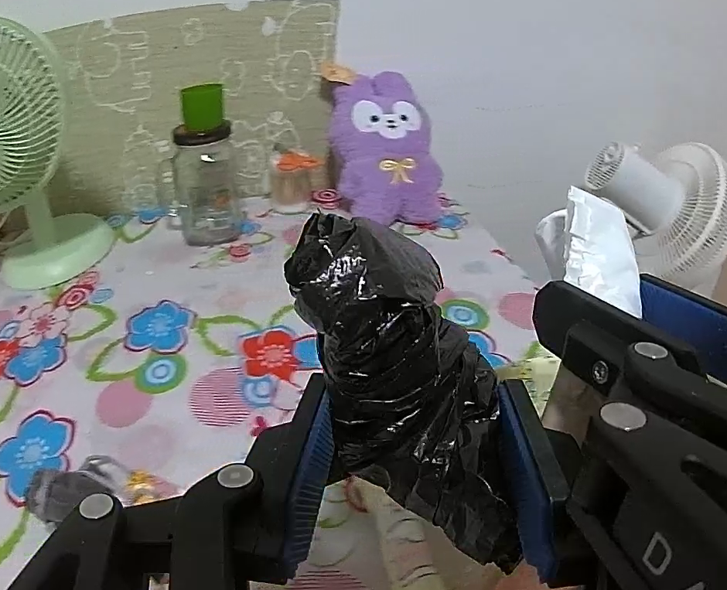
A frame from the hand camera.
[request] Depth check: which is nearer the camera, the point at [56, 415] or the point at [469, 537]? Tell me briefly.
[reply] Going with the point at [469, 537].
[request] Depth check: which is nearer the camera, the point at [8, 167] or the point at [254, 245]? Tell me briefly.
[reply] Going with the point at [8, 167].
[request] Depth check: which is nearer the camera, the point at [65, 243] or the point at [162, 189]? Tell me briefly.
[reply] Going with the point at [65, 243].
